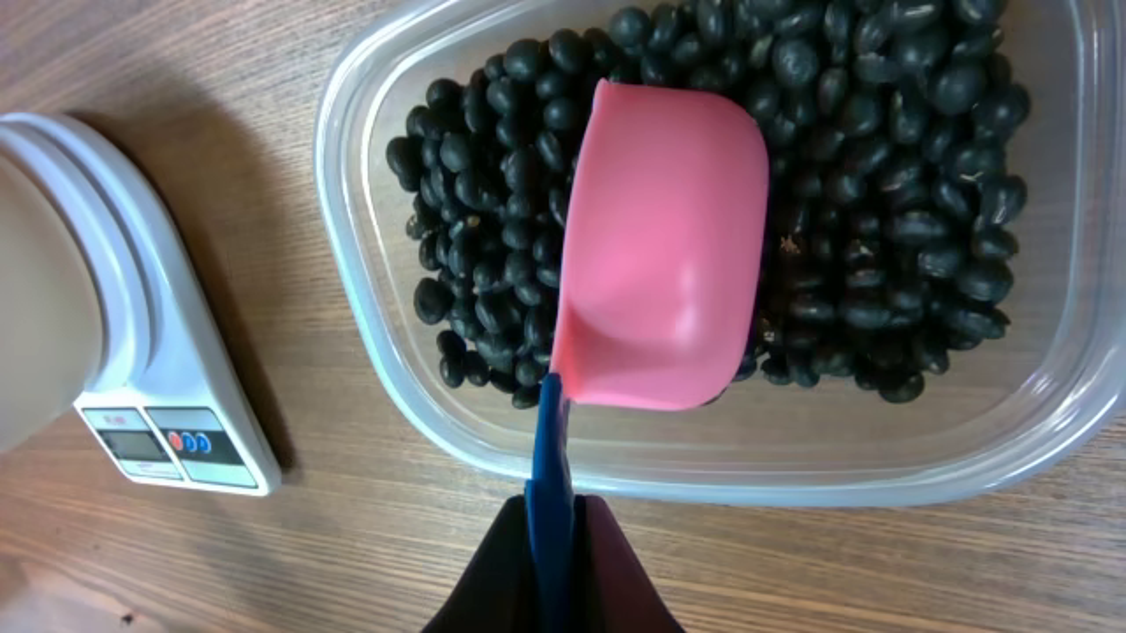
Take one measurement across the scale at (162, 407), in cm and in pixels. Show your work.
True size ≈ 21.5 cm
Edges: (37, 114), (199, 488)
Apparent size = √((199 − 37)² + (488 − 114)²) = 408 px
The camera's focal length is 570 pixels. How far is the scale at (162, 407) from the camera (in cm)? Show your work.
Distance = focal length × true size ÷ apparent size = 570 × 21.5 ÷ 408 = 30.0 cm
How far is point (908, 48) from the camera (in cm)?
10.4
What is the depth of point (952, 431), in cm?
17.1
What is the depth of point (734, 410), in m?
0.198
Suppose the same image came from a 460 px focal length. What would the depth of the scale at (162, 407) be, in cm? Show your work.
Distance = focal length × true size ÷ apparent size = 460 × 21.5 ÷ 408 = 24.2 cm
